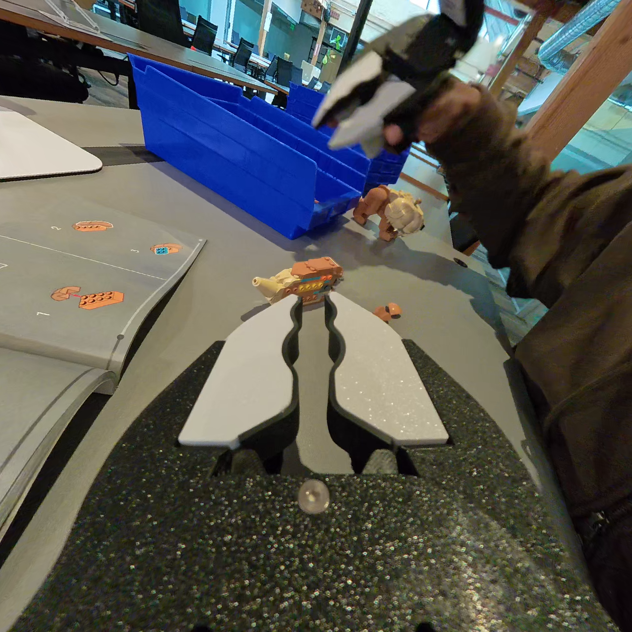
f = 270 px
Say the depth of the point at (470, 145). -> 0.328 metres
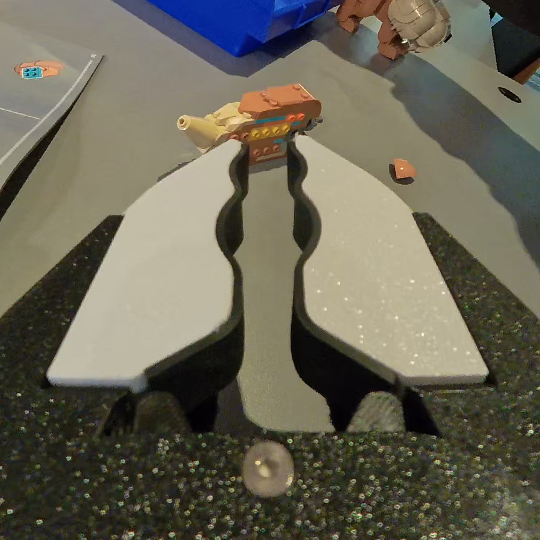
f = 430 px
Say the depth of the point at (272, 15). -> 0.285 metres
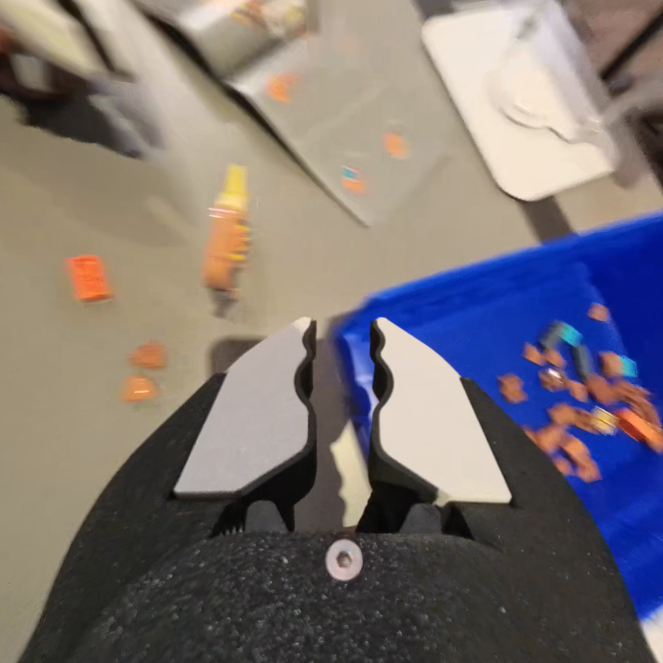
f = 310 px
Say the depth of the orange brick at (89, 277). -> 0.243 metres
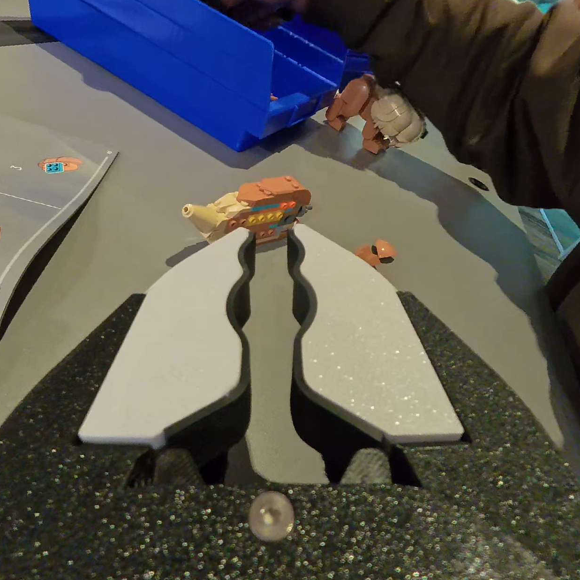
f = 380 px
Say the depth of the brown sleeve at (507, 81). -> 0.374 metres
